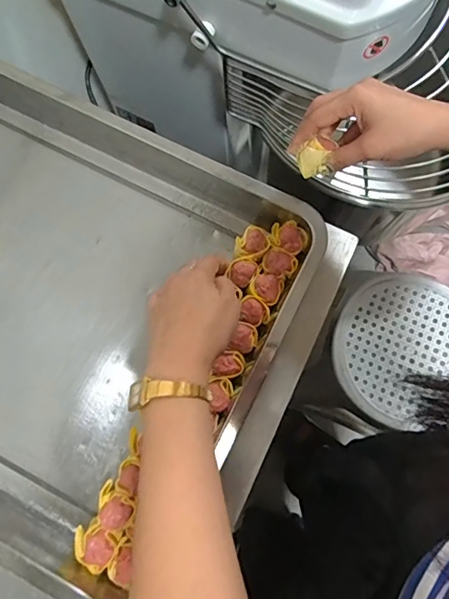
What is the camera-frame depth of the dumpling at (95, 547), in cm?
40.7
